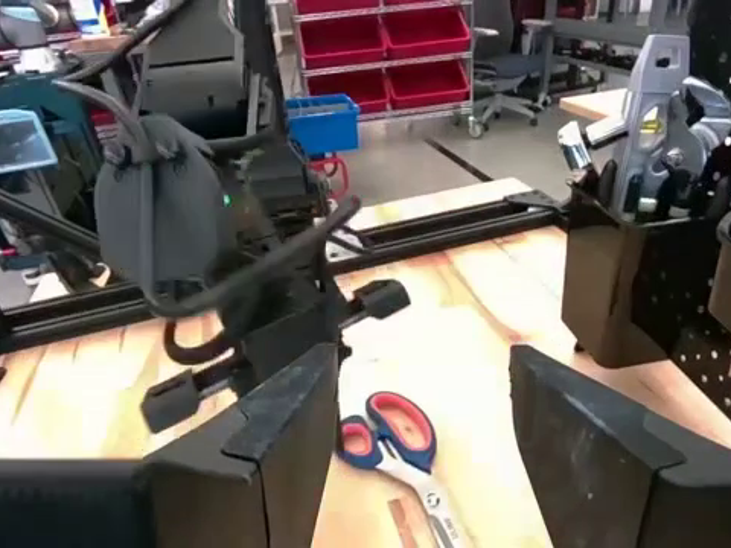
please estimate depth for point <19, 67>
approx. 2.036 meters
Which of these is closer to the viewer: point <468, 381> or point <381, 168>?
point <468, 381>
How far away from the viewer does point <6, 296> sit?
approx. 2.154 meters
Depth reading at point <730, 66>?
approx. 0.324 meters
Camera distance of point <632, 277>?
approx. 0.343 meters
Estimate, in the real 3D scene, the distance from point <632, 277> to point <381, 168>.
approx. 3.025 meters
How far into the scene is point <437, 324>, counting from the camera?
approx. 0.535 meters
